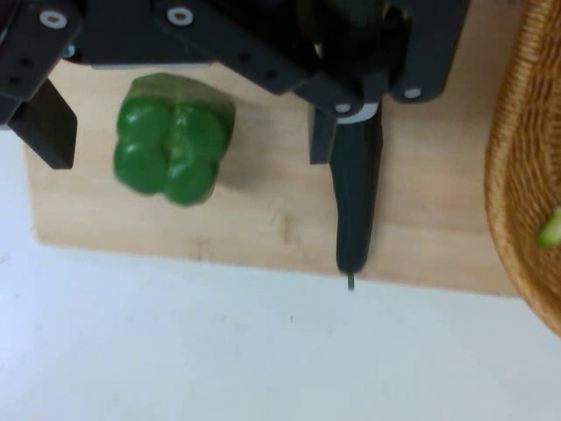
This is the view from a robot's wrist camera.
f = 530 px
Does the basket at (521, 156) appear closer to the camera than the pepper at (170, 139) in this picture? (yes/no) no
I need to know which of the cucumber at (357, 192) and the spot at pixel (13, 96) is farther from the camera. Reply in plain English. Looking at the cucumber at (357, 192) and the spot at pixel (13, 96), the one further back is the cucumber at (357, 192).
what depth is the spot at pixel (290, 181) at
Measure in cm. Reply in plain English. Along the camera's viewing axis, the spot at pixel (290, 181) is 35.6 cm out.
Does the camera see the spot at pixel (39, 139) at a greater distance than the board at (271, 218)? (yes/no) no
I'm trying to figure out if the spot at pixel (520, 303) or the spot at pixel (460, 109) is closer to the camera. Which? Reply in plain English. Between the spot at pixel (520, 303) and the spot at pixel (460, 109), the lens is nearest to the spot at pixel (460, 109).
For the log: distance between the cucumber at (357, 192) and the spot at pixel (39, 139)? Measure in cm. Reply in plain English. Straight-line distance, the cucumber at (357, 192) to the spot at pixel (39, 139): 20.4 cm.
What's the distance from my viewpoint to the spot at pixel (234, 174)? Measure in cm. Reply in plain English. The distance between the lens and the spot at pixel (234, 174) is 36.0 cm.
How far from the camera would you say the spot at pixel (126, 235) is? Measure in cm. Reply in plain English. From the viewpoint of this photo, the spot at pixel (126, 235) is 39.1 cm away.
